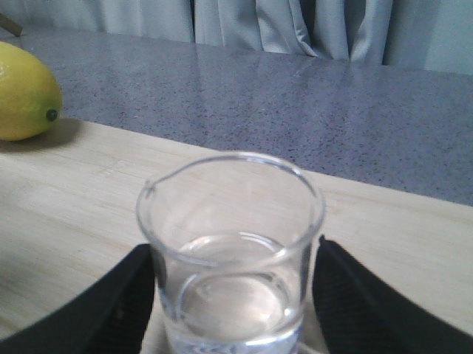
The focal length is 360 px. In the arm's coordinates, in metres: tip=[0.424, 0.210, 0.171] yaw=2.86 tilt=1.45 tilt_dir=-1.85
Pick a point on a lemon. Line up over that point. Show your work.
Lemon: pixel (30, 91)
Spot straight below the gripper: (244, 314)
Error right in the picture ~ -0.126 m
Error up in the picture ~ 0.137 m
Picture right, in the arm's axes = (cos(yaw), sin(yaw)) = (cos(2.86), sin(2.86)) = (-0.961, 0.278)
Picture up, in the arm's axes = (-sin(yaw), cos(yaw)) = (-0.278, -0.961)
Move = error right * picture right + error up * picture up = -0.126 * (-0.961, 0.278) + 0.137 * (-0.278, -0.961) = (0.083, -0.167) m
Goal = tip + move = (0.424, 0.210) + (0.083, -0.167) = (0.507, 0.043) m
Distance to move = sqrt(0.083**2 + (-0.167)**2) = 0.186 m
Lined up to begin with (within 0.02 m)? 0.186 >= 0.02, so no
